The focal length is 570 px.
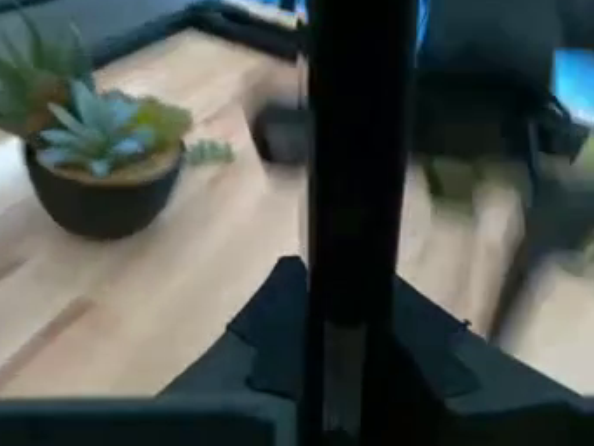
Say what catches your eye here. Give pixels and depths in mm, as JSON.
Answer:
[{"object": "dark pot", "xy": [96, 159], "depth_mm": 333}]

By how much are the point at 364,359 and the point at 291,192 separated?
0.410m

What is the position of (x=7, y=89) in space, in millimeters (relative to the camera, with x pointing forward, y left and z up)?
(326, 173, 79)

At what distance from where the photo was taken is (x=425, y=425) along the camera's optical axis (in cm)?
6.8

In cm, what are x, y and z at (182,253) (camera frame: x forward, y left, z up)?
(39.7, 8.1, -2.1)

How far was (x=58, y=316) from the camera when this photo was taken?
0.334 metres

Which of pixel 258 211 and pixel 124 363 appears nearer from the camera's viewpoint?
pixel 124 363

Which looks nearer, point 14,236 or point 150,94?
point 14,236

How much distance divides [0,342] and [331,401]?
292 mm

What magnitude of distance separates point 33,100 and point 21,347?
0.143 m

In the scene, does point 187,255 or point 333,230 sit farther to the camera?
point 187,255

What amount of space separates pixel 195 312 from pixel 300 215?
135mm

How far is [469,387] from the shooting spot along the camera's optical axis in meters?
0.062

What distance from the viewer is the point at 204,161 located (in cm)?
49.8

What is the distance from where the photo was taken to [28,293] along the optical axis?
343mm

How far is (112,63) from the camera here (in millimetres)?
615

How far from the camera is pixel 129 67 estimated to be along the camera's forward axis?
620 millimetres

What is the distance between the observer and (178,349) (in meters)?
0.332
